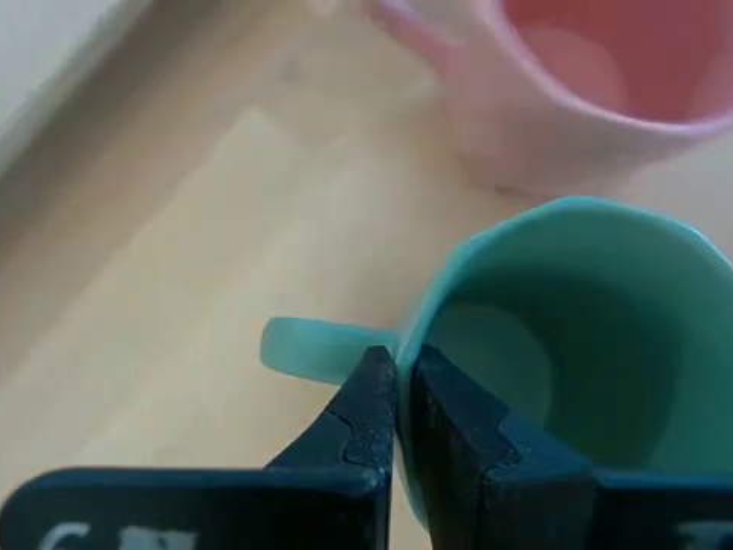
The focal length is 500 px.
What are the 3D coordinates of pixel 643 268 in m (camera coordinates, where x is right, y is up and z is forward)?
(0.068, 0.002, 0.122)

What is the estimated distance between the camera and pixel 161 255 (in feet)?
0.678

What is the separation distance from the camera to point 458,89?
20.5cm

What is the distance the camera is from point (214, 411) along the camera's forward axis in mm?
202

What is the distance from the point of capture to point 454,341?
163 mm

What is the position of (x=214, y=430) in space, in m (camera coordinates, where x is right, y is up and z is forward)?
(-0.063, -0.064, 0.202)

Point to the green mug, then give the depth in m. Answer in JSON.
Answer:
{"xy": [608, 367], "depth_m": 0.146}

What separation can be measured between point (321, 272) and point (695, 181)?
15.8 cm

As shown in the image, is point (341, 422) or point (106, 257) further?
point (106, 257)

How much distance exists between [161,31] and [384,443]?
0.217 meters

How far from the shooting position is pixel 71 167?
21.0 centimetres

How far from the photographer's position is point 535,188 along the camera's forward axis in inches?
8.06

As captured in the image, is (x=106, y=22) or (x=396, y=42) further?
(x=396, y=42)

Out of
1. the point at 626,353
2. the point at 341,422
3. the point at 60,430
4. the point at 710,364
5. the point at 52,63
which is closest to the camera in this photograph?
the point at 341,422

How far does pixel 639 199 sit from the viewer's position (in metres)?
0.205

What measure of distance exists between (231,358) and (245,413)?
23 mm

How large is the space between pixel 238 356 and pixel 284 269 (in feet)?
0.134

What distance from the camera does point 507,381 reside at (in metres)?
0.164
